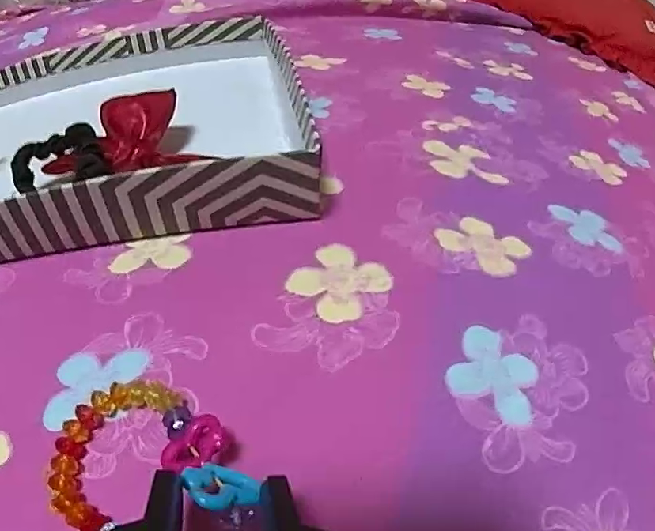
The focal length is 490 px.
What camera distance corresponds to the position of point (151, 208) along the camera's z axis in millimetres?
196

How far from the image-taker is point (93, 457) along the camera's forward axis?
13.3cm

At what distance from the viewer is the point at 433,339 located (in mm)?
176

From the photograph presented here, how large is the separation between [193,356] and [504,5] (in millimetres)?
658

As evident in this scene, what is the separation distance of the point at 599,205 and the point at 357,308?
0.176 m

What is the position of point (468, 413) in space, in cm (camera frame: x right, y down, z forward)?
(4.9, 4.7, 15.4)

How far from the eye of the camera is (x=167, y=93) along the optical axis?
0.253m

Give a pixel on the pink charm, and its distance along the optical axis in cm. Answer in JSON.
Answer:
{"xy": [193, 440], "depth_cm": 13.5}

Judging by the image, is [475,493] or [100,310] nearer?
[475,493]

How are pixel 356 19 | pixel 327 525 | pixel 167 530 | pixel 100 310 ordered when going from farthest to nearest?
pixel 356 19
pixel 100 310
pixel 327 525
pixel 167 530

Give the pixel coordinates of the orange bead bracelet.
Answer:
(78,456)

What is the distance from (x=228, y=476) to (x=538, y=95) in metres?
0.375

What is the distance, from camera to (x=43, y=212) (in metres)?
0.183

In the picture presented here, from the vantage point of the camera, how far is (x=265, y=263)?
0.200m

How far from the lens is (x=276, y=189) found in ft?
0.665

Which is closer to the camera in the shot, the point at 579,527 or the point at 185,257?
the point at 579,527

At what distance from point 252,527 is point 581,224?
0.721ft

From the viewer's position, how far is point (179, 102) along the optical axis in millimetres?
311

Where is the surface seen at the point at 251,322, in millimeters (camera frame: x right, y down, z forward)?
(-28, 21, 177)
